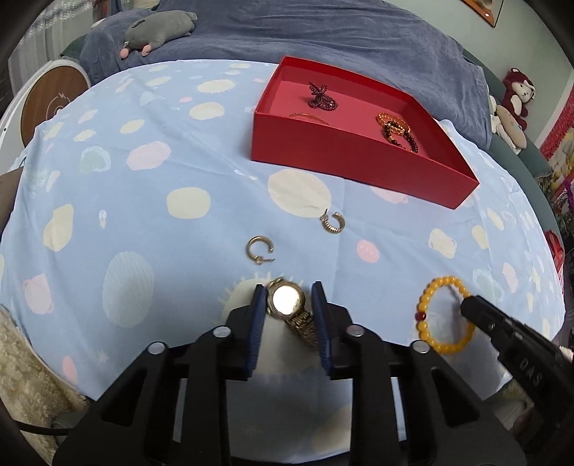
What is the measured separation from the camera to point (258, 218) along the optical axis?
6.03 inches

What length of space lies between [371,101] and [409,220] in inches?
10.50

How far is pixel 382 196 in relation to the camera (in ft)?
0.623

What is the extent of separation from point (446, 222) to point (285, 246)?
0.586 feet

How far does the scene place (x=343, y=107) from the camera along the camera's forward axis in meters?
0.288

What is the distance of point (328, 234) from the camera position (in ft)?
0.511

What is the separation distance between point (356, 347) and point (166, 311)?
10.1 cm

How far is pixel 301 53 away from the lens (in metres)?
0.666

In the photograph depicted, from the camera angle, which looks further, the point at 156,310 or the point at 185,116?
the point at 185,116

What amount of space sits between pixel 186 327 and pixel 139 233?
0.239ft

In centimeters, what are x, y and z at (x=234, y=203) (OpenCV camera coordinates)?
(-3.8, -2.2, 15.7)

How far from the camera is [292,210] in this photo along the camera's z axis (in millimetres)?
162

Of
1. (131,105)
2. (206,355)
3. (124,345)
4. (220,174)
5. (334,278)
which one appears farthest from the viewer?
(131,105)

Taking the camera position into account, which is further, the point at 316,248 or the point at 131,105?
the point at 131,105

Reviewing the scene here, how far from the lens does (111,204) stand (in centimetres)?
13.4

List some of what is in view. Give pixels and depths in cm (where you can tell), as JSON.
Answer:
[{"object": "gold metal-band wristwatch", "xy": [287, 303]}, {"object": "blue planet-print cloth", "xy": [144, 201], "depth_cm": 14.2}]

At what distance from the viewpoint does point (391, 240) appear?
163 mm

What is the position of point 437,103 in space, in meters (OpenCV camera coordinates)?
(0.717, -0.616, 0.734)
